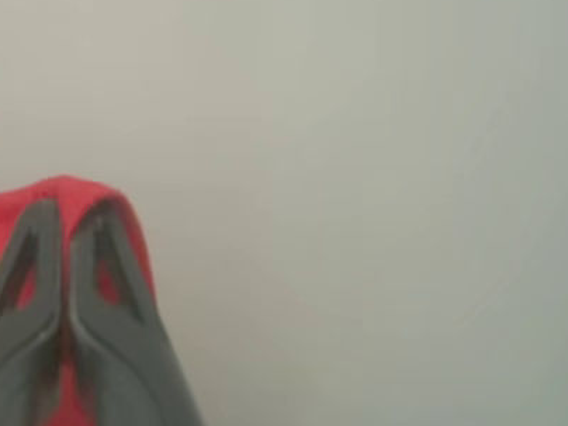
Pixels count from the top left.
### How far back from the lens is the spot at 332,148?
0.360 metres

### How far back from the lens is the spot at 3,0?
0.306 metres

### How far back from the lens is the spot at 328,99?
0.347 metres

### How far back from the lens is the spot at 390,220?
0.382 metres

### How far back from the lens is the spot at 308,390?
0.431 metres

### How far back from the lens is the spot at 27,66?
0.322 metres

